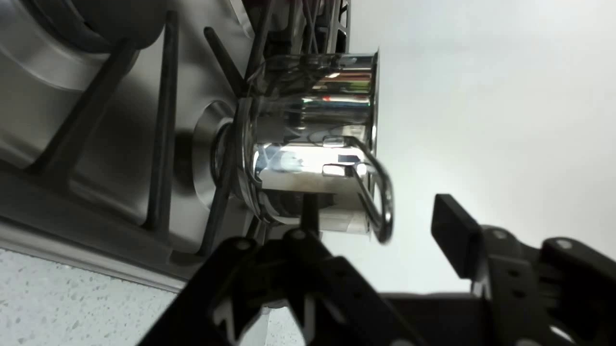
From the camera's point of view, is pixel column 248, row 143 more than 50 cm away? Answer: no
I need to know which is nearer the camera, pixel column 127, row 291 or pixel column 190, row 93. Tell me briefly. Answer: The nearer one is pixel column 127, row 291.
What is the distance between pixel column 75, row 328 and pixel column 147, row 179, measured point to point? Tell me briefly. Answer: Close to 11.6 cm.
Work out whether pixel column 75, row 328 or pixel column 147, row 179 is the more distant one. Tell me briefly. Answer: Pixel column 147, row 179 is more distant.
